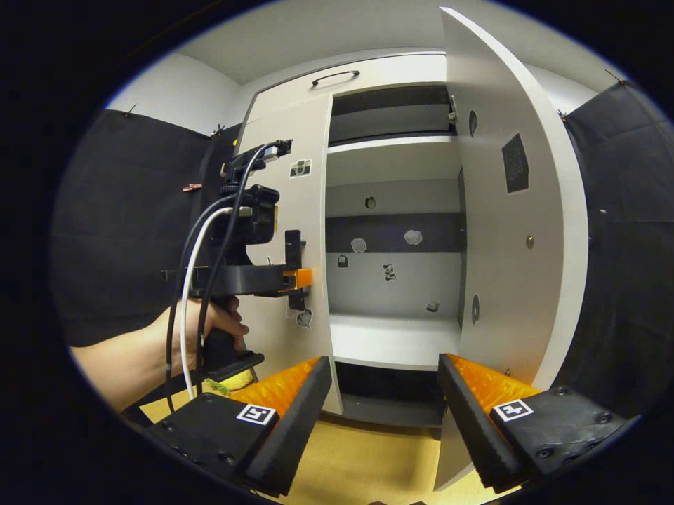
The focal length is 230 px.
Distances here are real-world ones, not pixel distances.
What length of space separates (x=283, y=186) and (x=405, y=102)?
1.197 feet

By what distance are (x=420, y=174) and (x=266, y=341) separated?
618mm

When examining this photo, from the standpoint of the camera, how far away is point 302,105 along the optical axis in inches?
15.74

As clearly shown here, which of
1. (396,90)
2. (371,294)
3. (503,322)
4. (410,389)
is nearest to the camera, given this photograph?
(503,322)

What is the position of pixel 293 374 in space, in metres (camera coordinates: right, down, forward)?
(-0.032, 0.089, 0.126)

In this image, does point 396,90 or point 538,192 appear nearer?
point 538,192

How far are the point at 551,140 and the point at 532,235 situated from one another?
0.061 metres

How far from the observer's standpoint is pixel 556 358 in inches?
2.16

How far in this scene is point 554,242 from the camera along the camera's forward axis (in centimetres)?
6.4

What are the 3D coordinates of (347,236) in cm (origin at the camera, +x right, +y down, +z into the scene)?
(3.3, -5.9, 70.6)

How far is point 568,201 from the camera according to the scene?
0.053 meters

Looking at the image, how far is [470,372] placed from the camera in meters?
0.102

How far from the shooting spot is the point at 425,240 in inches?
23.83

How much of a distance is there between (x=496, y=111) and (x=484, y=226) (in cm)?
13.7

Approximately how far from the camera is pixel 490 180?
0.531 feet

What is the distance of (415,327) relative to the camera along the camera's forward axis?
53.8 centimetres

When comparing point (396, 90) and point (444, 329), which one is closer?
point (396, 90)

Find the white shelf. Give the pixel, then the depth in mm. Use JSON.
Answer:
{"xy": [390, 339], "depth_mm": 475}
